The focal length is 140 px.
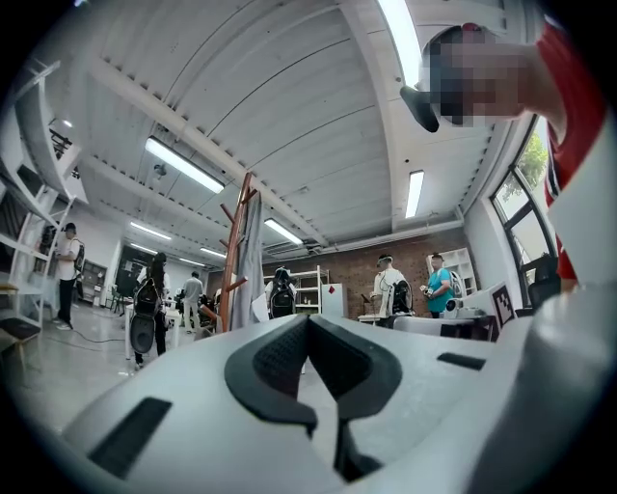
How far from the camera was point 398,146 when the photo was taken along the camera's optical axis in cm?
156.2

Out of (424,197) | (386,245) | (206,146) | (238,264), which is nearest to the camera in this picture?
(238,264)

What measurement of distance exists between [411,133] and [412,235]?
2643 mm

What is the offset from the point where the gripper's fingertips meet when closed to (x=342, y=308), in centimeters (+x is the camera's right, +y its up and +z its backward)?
(78.7, -141.1, -308.3)

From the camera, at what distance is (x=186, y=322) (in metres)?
2.836

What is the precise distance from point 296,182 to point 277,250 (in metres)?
2.730

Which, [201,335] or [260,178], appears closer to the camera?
[201,335]

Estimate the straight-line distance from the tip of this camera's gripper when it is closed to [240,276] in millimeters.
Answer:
535

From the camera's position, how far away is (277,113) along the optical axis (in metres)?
1.239

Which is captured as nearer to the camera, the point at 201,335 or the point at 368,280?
the point at 201,335

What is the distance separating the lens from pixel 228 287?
0.479m

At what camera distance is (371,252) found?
12.746 ft

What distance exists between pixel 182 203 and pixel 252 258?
322.9 centimetres

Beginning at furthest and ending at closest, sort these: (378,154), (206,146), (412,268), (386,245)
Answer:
(386,245) → (412,268) → (378,154) → (206,146)

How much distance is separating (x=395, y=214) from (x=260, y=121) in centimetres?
294.6

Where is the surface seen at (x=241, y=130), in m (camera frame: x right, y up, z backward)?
(-0.802, 1.375, -1.383)

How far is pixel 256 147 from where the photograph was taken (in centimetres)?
162.4

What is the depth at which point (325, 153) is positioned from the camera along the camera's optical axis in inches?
69.96

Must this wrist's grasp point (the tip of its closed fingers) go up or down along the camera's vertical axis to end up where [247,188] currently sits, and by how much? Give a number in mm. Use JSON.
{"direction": "up", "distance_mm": 337}

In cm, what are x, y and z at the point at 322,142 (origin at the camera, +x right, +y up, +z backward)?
(17.5, 130.8, -161.2)

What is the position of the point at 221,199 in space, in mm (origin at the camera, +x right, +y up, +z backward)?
(-1703, 905, -2523)

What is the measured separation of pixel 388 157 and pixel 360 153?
399 mm

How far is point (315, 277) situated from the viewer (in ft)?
14.473

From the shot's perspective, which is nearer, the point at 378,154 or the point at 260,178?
the point at 378,154

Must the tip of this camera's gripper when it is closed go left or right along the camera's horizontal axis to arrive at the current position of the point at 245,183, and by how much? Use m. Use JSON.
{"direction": "left", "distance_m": 0.328}

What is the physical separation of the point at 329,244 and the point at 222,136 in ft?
12.272

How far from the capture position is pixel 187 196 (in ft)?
7.593
